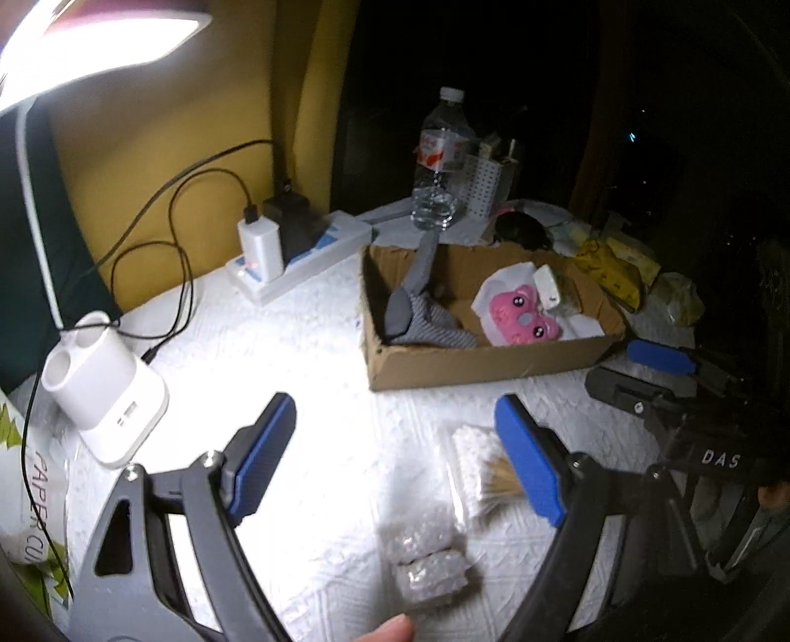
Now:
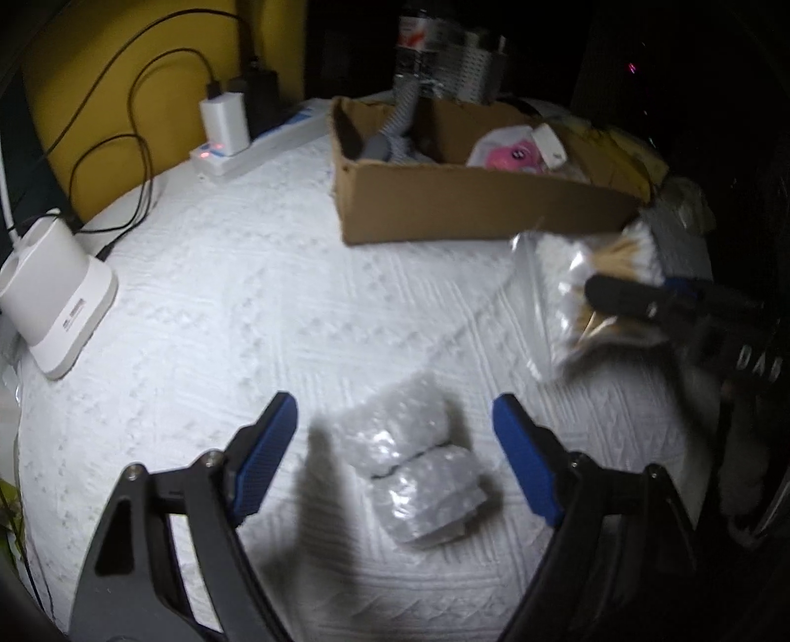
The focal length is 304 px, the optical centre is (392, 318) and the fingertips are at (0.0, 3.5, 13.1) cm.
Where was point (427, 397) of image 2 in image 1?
[440, 520]
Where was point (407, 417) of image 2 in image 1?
[425, 531]
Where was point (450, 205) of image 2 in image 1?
[457, 369]
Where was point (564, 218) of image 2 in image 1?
[550, 362]
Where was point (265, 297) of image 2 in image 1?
[307, 431]
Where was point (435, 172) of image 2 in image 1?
[447, 354]
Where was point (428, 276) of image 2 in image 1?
[436, 420]
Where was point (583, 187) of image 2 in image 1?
[568, 343]
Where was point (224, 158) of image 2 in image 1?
[261, 283]
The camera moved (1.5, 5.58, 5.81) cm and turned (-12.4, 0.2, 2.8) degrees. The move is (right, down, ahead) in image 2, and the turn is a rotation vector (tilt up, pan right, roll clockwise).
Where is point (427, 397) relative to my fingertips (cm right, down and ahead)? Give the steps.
In image 1: (440, 520)
Lens distortion: too large to triangulate
Estimated depth ≈ 11.6 cm
Right of the camera = (x − centre x) × depth ÷ focal length = (427 − 392) × 11.6 ÷ 304 = 1.3 cm
Down from the camera = (y − centre y) × depth ÷ focal length = (397 − 318) × 11.6 ÷ 304 = 3.0 cm
From the fingertips = (right, down, depth) − fingertips = (1.3, 3.0, 11.6) − (0.0, 3.5, 13.1) = (1.3, -0.5, -1.5) cm
Between the fingers? yes
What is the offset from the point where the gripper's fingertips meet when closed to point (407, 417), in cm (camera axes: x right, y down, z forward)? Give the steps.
In image 1: (425, 531)
Lens distortion: too large to triangulate
Estimated depth ≈ 10.9 cm
Right of the camera ≈ 0.6 cm
Down from the camera ≈ 3.7 cm
From the fingertips = (right, down, depth) − fingertips = (0.6, 3.7, 10.9) − (0.0, 3.5, 13.1) = (0.6, 0.2, -2.2) cm
Between the fingers? yes
